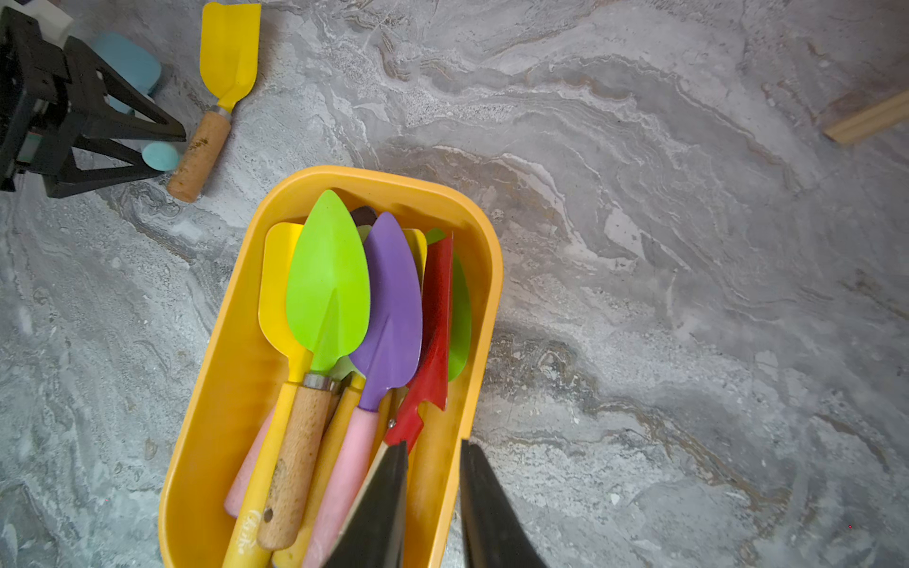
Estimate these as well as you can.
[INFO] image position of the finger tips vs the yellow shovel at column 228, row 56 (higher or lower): lower
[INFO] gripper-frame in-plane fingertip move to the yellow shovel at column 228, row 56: left: 20.3 cm, up: 13.2 cm
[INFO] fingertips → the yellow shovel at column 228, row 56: 38.6 cm
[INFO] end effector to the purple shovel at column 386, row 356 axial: 9.2 cm
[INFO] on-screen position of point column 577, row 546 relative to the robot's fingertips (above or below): below
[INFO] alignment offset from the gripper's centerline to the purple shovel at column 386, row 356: left: 3.2 cm, down: 3.8 cm
